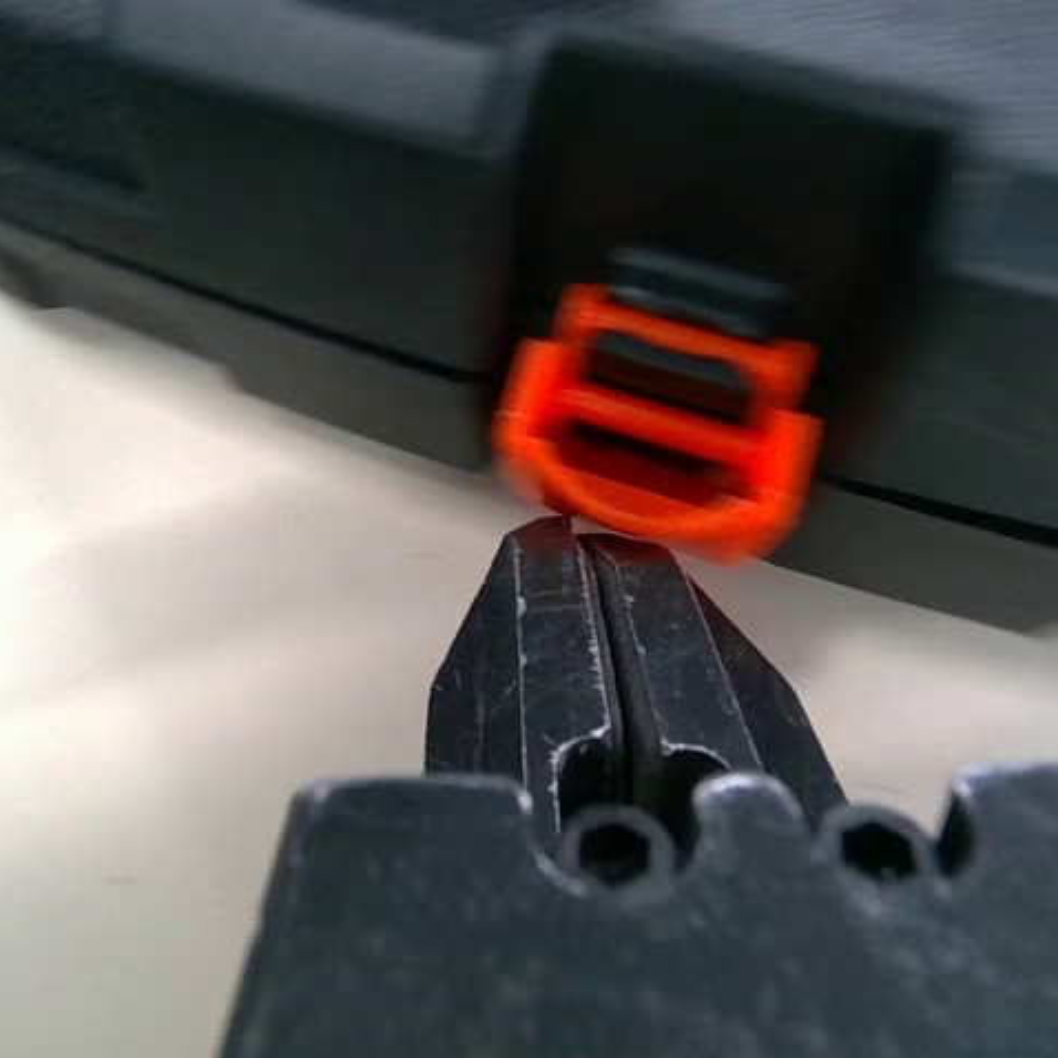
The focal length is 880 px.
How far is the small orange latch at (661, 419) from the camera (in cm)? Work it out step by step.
Actual span ≈ 2.1 cm
Edge pixels: (629, 533), (688, 327)
Apparent span = √((688 - 629)² + (533 - 327)²) = 214 px
Depth = focal length × actual span / apparent span = 880 × 2.1 / 214 = 8.6 cm
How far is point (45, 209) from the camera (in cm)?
10.1
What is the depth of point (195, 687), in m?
0.114
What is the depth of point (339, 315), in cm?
9.6
